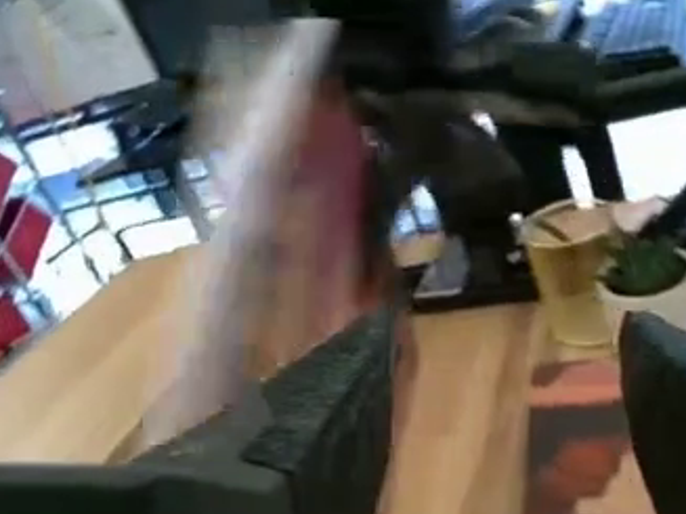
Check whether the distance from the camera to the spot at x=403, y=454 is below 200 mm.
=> No
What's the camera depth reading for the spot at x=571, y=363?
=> 534 mm
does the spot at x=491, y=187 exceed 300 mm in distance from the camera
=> Yes
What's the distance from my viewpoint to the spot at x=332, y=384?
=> 79 mm
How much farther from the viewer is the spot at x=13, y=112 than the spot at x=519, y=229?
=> 3084 mm
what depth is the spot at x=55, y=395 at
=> 532 mm
